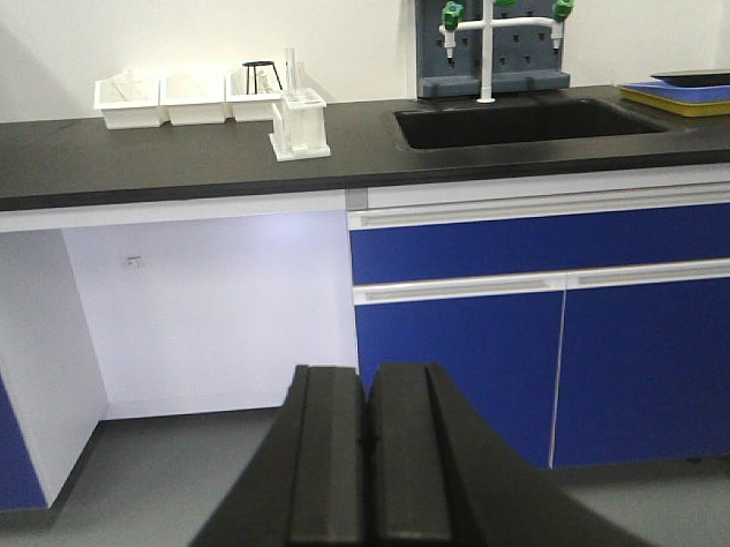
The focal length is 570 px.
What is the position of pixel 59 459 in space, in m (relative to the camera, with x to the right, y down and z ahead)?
(-0.671, 0.409, 1.280)

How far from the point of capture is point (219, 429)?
5.065 ft

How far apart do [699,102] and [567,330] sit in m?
0.528

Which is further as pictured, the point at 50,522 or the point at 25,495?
the point at 50,522

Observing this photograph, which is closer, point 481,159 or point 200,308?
point 481,159

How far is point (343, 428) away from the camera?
93 millimetres

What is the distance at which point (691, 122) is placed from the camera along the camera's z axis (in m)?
1.116

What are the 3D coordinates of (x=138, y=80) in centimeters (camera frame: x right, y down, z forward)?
(-59.9, -51.3, 150.7)

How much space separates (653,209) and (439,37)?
0.789 m

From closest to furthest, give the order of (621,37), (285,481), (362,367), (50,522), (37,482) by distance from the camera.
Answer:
(285,481) → (362,367) → (37,482) → (50,522) → (621,37)

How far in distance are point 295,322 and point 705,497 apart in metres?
0.993

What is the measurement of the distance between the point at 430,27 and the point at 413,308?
848mm

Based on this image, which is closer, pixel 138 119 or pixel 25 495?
pixel 25 495

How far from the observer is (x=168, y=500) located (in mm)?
1339

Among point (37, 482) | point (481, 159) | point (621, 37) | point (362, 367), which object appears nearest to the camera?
point (481, 159)

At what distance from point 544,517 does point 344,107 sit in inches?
60.06

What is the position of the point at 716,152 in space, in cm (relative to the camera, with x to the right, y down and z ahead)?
(57.8, -19.9, 94.1)

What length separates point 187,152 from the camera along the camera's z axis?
113.2 centimetres

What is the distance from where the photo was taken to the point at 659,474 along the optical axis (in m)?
1.312

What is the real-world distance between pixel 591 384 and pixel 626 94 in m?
0.729

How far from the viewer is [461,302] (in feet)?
3.470

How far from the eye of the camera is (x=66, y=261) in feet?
4.412

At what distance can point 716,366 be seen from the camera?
3.759 ft
